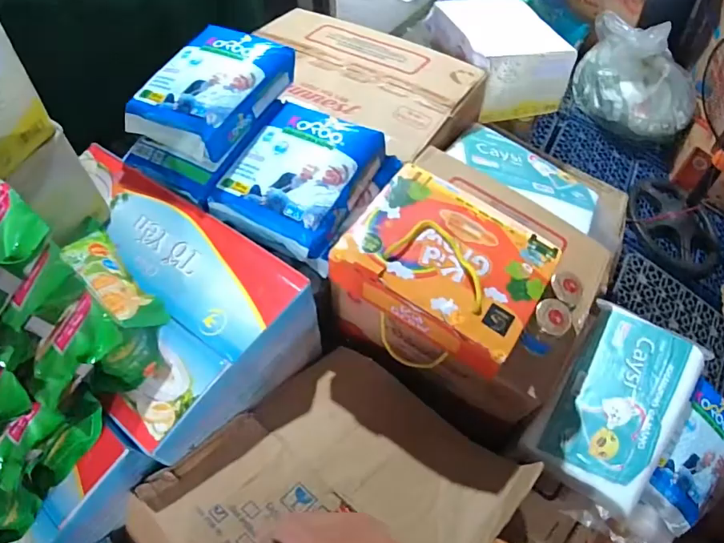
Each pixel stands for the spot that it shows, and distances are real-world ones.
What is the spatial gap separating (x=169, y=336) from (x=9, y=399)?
9.66 inches

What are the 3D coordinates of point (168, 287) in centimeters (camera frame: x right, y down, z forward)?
(-25.2, 1.6, 60.9)

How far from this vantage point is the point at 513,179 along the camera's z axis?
2.754 ft

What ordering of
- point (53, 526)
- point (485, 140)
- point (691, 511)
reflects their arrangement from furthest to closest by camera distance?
point (485, 140) > point (691, 511) > point (53, 526)

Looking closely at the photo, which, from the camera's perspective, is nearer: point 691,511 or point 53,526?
point 53,526

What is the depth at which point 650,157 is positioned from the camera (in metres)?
1.61

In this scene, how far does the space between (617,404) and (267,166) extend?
611mm

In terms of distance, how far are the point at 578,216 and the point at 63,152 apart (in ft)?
2.65

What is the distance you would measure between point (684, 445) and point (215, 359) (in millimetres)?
692

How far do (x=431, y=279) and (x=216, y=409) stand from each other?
30.5 cm

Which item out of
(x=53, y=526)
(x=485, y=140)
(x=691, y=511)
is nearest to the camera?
(x=53, y=526)

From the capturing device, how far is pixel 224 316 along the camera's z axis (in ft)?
1.89

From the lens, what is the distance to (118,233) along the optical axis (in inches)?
25.90

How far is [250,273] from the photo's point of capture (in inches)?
23.76

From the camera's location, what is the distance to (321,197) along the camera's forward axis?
0.65 m

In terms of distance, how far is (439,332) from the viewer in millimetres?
586

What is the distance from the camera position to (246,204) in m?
0.67

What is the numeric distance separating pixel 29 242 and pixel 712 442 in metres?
0.91

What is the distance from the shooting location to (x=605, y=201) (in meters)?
0.98

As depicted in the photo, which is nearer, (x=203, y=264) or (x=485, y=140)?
(x=203, y=264)

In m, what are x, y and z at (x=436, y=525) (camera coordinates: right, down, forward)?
(0.100, 0.316, 0.559)

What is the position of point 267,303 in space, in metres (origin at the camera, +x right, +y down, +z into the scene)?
(-0.113, 0.038, 0.585)
